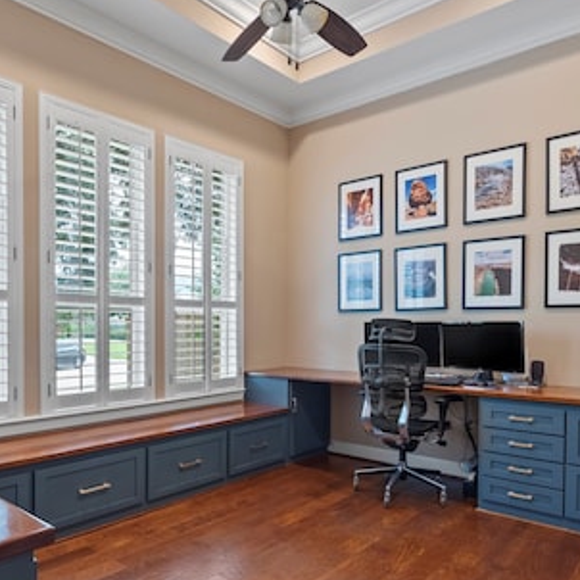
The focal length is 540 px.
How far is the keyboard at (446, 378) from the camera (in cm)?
373.4
